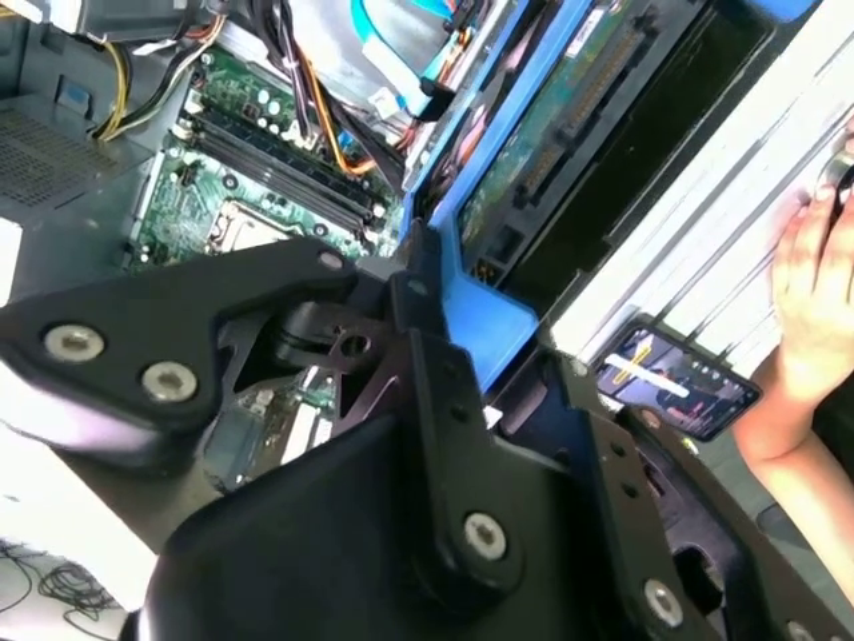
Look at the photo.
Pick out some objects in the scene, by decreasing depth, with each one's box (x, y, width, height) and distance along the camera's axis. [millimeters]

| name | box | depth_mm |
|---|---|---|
| black cable | [37, 562, 82, 79] | 2009 |
| black smartphone | [594, 320, 168, 122] | 478 |
| green computer motherboard | [129, 48, 273, 223] | 392 |
| black ram module | [193, 110, 190, 122] | 366 |
| black cable | [119, 44, 82, 84] | 364 |
| blue flat cable | [423, 36, 35, 44] | 312 |
| black cable | [250, 0, 154, 191] | 290 |
| blue flat cable | [351, 0, 80, 116] | 189 |

